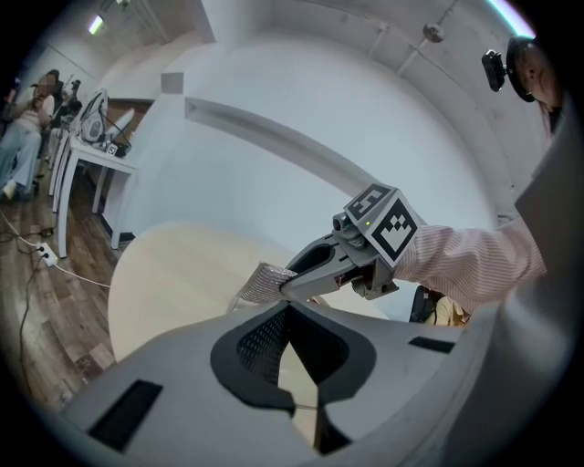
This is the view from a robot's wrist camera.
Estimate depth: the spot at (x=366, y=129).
I'd say 79.2 cm.

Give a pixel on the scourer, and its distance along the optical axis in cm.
(x=258, y=284), 17.8 cm

